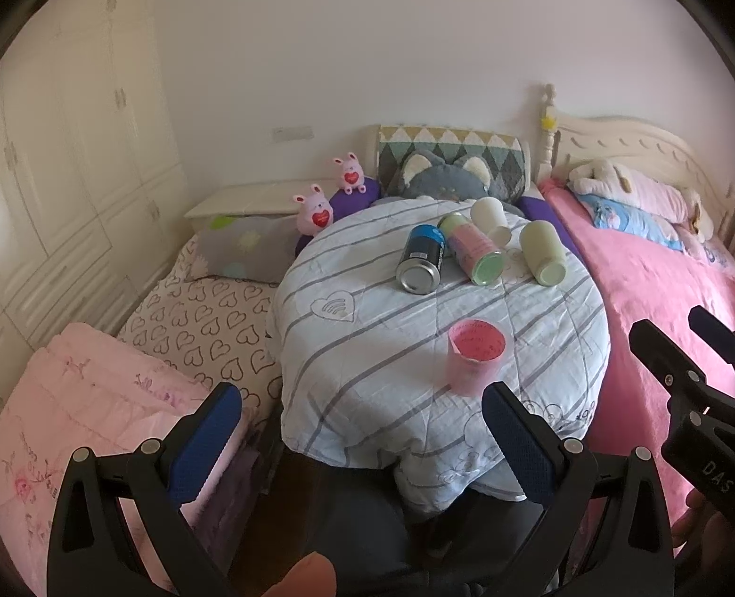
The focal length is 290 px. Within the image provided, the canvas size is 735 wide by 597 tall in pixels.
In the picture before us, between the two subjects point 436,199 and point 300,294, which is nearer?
point 300,294

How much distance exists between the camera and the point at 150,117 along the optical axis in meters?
1.21

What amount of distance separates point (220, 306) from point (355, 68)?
126.3 centimetres

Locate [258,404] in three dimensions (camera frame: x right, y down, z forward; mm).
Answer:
(-309, 303, 750)

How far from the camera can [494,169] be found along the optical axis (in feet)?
3.49

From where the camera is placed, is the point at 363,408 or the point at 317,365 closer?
the point at 363,408

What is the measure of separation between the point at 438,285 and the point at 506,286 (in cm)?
11.2

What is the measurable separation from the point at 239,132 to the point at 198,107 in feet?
1.27

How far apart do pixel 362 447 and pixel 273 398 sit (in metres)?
0.49

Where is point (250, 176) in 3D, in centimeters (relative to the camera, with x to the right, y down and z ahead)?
(-74.3, -77.9, 163.3)

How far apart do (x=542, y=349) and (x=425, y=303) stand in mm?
178

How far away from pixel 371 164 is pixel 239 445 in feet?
3.86

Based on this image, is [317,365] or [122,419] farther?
[122,419]

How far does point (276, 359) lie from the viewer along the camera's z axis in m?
0.56

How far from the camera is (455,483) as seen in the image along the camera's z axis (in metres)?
0.32

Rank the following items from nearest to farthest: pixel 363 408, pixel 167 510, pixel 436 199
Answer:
pixel 167 510
pixel 363 408
pixel 436 199

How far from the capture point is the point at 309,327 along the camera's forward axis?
387mm

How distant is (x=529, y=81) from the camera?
893mm

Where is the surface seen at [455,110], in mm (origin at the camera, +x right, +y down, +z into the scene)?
(421, -881, 1115)

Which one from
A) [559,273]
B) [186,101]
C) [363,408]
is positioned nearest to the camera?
[363,408]

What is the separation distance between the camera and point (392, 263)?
1.586 ft

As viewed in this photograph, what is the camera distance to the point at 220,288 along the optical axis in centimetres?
114.8

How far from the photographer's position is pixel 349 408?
324mm
